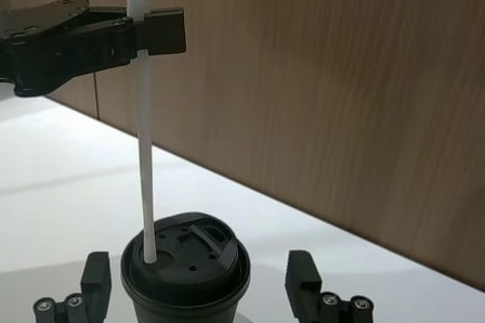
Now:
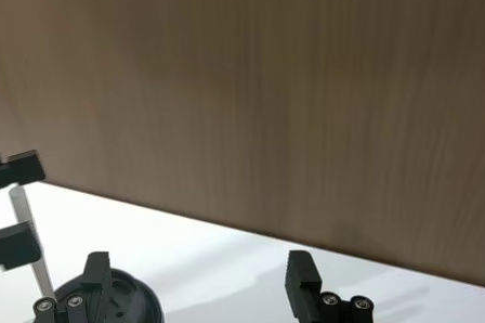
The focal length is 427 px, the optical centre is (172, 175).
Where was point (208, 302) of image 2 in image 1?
[283, 280]
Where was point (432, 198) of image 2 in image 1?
out of view
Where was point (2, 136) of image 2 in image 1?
[104, 87]
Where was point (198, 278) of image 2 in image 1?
[276, 255]
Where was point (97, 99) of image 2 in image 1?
[207, 63]
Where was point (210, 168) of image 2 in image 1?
[308, 151]
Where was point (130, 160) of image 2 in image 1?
[226, 130]
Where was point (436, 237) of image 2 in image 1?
out of view
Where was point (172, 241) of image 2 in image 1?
[254, 215]
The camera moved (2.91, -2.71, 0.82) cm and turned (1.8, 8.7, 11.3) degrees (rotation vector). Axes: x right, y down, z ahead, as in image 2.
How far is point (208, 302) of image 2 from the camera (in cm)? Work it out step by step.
In image 1: (283, 280)
Lens distortion: small
Corrected for the turn = (283, 280) rotated by (-1.8, -8.7, -11.3) degrees = (236, 274)
Shift in x = 236 - 208 = 28 px
Pixels from centre = 236 - 172 = 64 px
Depth = (focal length * move right - pixels from centre * move ahead) / shift = (427 * 2.91 - 64 * 0.82) / 28 = (1242.57 - 52.48) / 28 = 1190.09 / 28 = 42.5 cm
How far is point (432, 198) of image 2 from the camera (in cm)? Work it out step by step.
In image 1: out of view, so can't triangulate
Depth ≈ 37.1 cm
